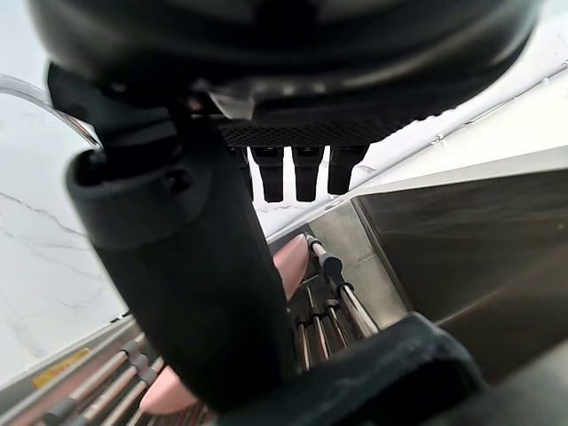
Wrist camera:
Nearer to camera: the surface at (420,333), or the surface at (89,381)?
The surface at (420,333), I think.

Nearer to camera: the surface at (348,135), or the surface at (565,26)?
The surface at (348,135), I think.

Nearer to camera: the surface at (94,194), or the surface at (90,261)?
The surface at (94,194), I think.

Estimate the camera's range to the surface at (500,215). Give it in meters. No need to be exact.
Looks like 0.14 metres.

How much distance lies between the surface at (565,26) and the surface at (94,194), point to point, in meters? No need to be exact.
Just about 0.80 metres.

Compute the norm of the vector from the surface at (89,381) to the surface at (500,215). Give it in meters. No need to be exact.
They're about 0.32 metres apart.

